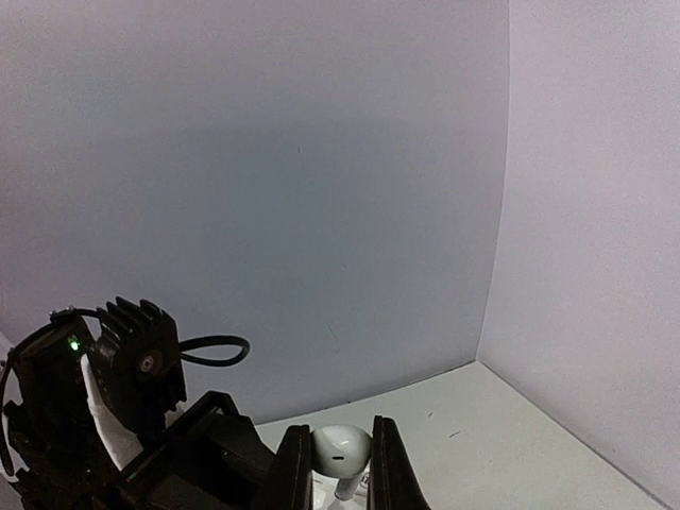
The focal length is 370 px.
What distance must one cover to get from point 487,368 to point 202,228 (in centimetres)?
64.1

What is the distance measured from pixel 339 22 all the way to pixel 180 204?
0.333 metres

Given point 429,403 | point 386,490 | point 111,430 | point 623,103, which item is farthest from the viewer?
point 429,403

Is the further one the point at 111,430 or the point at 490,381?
the point at 490,381

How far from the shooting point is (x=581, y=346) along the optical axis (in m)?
0.513

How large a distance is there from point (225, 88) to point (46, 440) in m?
0.423

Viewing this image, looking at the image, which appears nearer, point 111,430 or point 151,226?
point 111,430

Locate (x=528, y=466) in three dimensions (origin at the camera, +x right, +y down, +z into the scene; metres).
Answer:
(0.312, 0.336, 0.457)

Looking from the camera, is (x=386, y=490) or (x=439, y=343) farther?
(x=439, y=343)

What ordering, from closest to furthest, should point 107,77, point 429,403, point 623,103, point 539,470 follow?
1. point 107,77
2. point 623,103
3. point 539,470
4. point 429,403

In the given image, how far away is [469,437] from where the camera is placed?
1.763ft

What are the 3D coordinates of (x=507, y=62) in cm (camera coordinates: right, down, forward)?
(33.1, -36.7, 57.2)

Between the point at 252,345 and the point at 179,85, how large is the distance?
1.270ft

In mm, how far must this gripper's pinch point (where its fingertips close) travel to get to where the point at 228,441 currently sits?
94

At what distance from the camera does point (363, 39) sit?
1.519 feet

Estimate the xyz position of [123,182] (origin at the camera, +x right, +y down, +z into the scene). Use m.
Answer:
(-0.264, -0.093, 0.405)

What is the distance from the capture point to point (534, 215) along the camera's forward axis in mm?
591

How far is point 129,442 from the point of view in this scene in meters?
0.141

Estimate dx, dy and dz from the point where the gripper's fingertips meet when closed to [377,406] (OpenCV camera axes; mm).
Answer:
(83, 223, 533)

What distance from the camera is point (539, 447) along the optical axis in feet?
1.609

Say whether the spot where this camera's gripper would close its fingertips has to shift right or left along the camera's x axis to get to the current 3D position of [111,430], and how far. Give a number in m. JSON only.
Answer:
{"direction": "left", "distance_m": 0.102}

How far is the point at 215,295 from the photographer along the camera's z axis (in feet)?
1.634

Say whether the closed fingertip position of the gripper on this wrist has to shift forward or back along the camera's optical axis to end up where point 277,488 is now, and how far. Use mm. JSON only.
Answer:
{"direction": "back", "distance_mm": 30}

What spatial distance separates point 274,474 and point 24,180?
1.624 ft

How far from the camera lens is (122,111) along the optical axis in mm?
377

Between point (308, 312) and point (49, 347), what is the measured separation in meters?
0.424

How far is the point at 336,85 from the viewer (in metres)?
0.471
